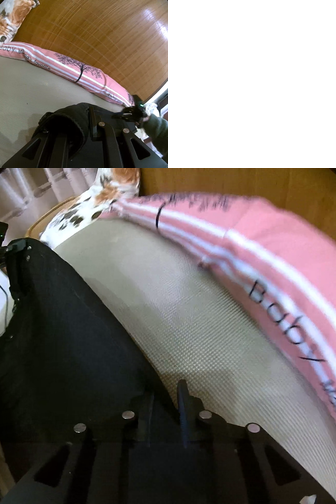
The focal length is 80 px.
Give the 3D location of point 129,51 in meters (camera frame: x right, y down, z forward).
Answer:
(0.322, -0.236, 0.465)

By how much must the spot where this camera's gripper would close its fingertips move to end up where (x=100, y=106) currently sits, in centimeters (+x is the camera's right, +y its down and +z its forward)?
(7.6, 6.3, 22.5)

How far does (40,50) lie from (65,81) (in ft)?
0.532

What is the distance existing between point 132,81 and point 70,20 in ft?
2.322

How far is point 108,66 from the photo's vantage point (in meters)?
0.550

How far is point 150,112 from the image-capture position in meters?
0.955

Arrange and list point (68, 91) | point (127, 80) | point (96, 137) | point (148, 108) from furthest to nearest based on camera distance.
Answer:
point (148, 108) → point (127, 80) → point (68, 91) → point (96, 137)

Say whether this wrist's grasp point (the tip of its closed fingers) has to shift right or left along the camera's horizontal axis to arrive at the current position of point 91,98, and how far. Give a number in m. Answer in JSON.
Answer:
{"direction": "right", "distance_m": 0.031}

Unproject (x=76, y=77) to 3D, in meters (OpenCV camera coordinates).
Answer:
(-0.031, -0.028, 0.336)

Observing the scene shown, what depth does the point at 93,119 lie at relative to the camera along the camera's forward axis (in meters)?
0.083

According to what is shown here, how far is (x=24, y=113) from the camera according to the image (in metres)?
0.136

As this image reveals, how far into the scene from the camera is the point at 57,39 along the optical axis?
1.309 feet

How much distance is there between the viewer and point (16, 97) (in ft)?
0.467

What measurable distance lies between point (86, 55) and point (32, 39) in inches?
14.42

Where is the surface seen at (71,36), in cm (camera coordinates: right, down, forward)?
(-7.2, -27.3, 40.1)

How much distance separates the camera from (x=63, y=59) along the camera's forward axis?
300 mm

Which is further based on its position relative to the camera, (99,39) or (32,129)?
(99,39)

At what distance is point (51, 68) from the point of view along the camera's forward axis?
28.8 centimetres

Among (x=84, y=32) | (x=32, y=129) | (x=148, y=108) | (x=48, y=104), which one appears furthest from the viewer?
(x=148, y=108)

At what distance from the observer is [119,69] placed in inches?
22.47

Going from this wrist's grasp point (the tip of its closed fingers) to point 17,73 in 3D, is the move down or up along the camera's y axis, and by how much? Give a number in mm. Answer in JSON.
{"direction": "up", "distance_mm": 77}

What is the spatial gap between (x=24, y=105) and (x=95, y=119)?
169 millimetres

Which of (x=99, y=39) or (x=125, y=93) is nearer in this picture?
(x=99, y=39)

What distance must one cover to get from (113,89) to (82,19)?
1.405ft

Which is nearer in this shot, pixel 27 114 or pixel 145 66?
pixel 27 114

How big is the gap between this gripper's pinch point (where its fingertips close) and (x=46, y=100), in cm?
12.7

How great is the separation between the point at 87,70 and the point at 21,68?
26.2 centimetres
